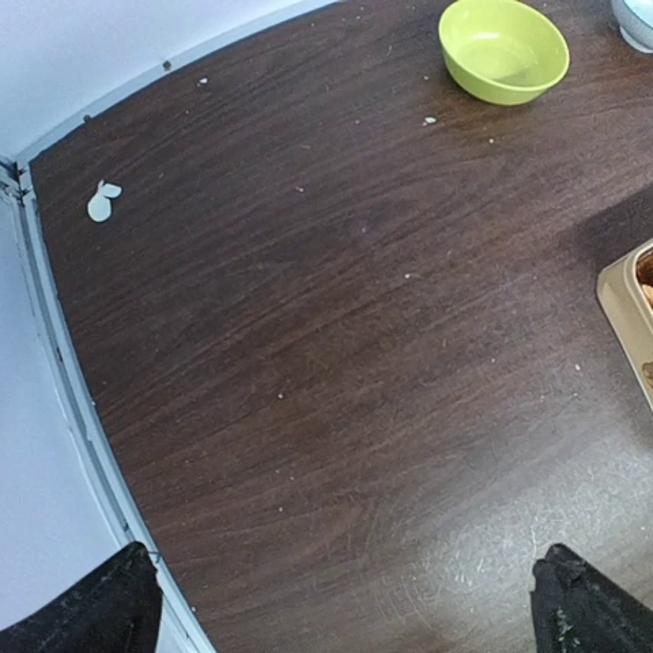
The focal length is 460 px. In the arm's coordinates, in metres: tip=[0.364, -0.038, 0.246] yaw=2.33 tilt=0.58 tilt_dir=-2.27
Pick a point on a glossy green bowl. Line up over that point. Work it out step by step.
Glossy green bowl: pixel (506, 53)
Where the gripper would land: (367, 461)
Error right in the image ≈ 0.132 m
Error up in the image ≈ 0.354 m
Image right, in the arm's axes = (cos(yaw), sin(yaw)) = (cos(2.33), sin(2.33)) = (-0.688, 0.725)
Image up, in the arm's axes = (-sin(yaw), cos(yaw)) = (-0.725, -0.688)
Move = error right · image right + error up · image up = 0.132 · (-0.688, 0.725) + 0.354 · (-0.725, -0.688) = (-0.347, -0.148) m
Target = tip + move = (0.364, -0.038) + (-0.347, -0.148) = (0.017, -0.186) m
Distance to move = √((-0.347)² + (-0.148)²) = 0.377 m
Lined up before moving (within 0.02 m)? 0.377 ≥ 0.02, so no
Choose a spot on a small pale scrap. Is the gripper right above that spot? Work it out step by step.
Small pale scrap: pixel (106, 191)
Where the gripper would land: (367, 461)
Error right in the image ≈ -0.232 m
Error up in the image ≈ 0.223 m
Image right, in the arm's axes = (cos(yaw), sin(yaw)) = (cos(2.33), sin(2.33)) = (-0.688, 0.725)
Image up, in the arm's axes = (-sin(yaw), cos(yaw)) = (-0.725, -0.688)
Move = error right · image right + error up · image up = -0.232 · (-0.688, 0.725) + 0.223 · (-0.725, -0.688) = (-0.002, -0.322) m
Target = tip + move = (0.364, -0.038) + (-0.002, -0.322) = (0.362, -0.360) m
Distance to move = √((-0.002)² + (-0.322)²) = 0.322 m
Lined up (within 0.02 m)? 0.322 ≥ 0.02, so no
